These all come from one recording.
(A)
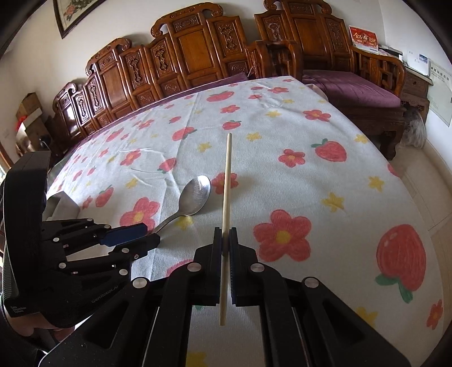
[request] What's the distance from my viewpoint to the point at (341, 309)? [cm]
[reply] About 4.6 centimeters
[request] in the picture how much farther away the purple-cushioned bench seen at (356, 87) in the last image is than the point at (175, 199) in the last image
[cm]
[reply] About 30.9 centimeters
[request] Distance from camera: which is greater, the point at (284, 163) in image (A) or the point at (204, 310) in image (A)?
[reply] The point at (284, 163) in image (A)
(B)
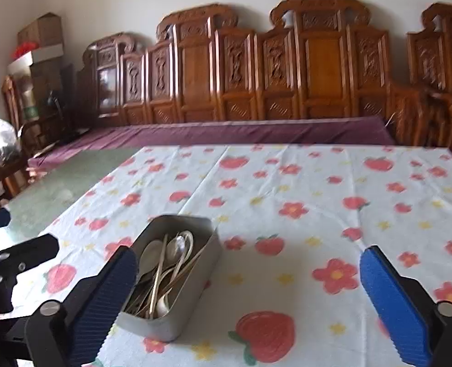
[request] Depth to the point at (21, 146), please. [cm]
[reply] About 153.1 centimeters
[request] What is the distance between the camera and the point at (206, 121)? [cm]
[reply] About 155.5 centimeters
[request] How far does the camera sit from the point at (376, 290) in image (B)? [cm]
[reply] About 9.2 centimeters
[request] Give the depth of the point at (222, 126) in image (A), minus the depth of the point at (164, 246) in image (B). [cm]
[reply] -15.0 centimeters
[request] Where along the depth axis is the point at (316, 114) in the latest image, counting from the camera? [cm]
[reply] About 134.1 centimeters
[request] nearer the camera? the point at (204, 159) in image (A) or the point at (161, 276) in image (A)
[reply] The point at (161, 276) in image (A)
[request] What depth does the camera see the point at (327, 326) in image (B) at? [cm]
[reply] About 30.4 centimeters
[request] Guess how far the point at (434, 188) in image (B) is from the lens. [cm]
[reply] About 50.1 centimeters
